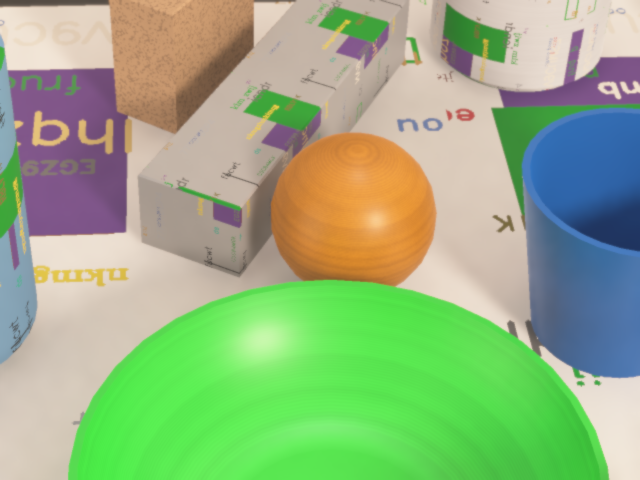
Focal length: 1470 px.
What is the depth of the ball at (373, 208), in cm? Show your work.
Physical size ~ 6.5 cm
Edges: (271, 202), (436, 213)
Size in the image = sqrt((436 - 271)**2 + (213 - 202)**2) = 165 px
Depth = focal length * physical size / size in the image = 1470 * 6.5 / 165 = 57.9 cm
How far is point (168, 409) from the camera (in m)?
0.53
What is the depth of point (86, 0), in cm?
243.8
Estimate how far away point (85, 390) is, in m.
0.56
